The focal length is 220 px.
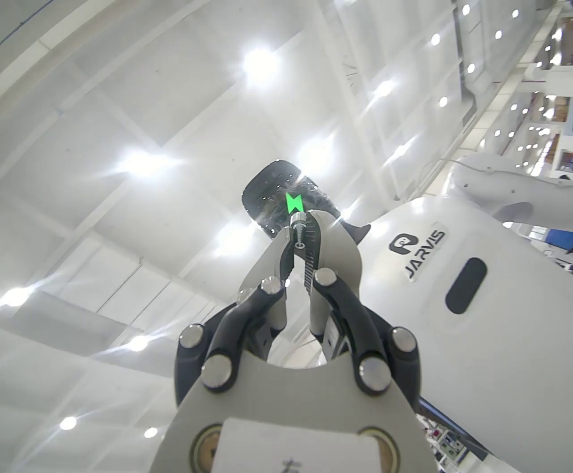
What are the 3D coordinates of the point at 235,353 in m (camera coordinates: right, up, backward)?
(-0.017, -0.039, -0.063)

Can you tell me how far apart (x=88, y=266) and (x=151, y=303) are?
3.893ft

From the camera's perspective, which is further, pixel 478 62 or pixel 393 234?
pixel 478 62

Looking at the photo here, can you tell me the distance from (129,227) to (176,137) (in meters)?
1.613

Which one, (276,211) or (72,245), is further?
(72,245)

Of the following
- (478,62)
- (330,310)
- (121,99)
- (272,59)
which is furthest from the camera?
(478,62)

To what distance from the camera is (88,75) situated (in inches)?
96.77

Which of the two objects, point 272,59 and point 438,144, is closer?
point 272,59

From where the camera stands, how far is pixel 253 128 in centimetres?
350.5

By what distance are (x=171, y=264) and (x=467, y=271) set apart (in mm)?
4332

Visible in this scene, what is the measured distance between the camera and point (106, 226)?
10.364ft

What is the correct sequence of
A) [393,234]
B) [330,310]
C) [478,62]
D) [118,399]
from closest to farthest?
1. [330,310]
2. [393,234]
3. [118,399]
4. [478,62]

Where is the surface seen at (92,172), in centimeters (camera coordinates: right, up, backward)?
(-291.5, 77.0, -291.2)

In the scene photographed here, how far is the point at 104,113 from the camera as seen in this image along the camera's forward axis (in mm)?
2699

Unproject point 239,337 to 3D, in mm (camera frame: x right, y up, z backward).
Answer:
(-17, -36, -68)

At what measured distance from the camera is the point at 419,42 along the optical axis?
357.0 cm

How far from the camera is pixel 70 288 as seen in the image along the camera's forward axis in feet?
10.175

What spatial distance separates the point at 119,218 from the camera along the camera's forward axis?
3.183 meters

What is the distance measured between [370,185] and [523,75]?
3731mm

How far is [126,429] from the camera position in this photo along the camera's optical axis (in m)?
3.828

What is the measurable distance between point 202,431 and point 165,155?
3.835 meters

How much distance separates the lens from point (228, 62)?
9.937 feet

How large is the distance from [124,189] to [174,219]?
0.828 meters
